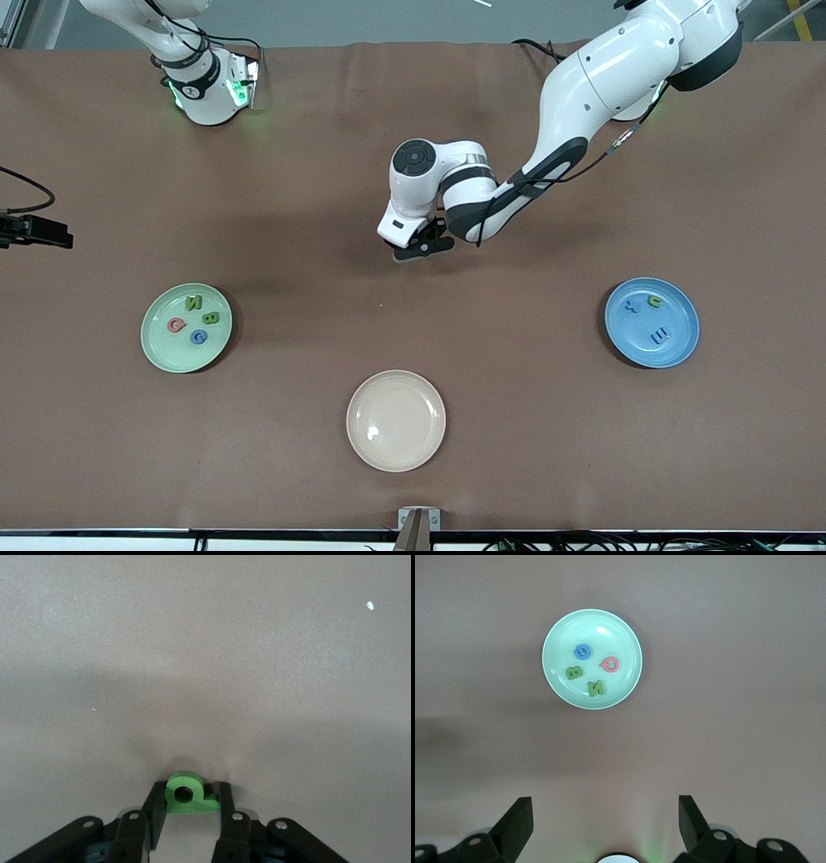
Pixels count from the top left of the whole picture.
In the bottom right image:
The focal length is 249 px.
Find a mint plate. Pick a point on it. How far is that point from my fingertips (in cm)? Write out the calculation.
Where the fingertips would meet: pixel (605, 800), depth ≈ 16.4 cm
Mint plate: pixel (559, 686), depth ≈ 51.5 cm
Ahead = object depth - fingertip depth = 51.5 - 16.4 = 35.1 cm
Right of the fingertips ≈ -11.8 cm
Down from the fingertips ≈ -10.9 cm
Total distance = sqrt(ahead^2 + right^2 + down^2) = sqrt(35.1^2 + (-11.8)^2 + (-10.9)^2) = 38.6 cm
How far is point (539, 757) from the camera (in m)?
0.588
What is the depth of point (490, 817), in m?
0.645
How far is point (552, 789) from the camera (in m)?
0.618
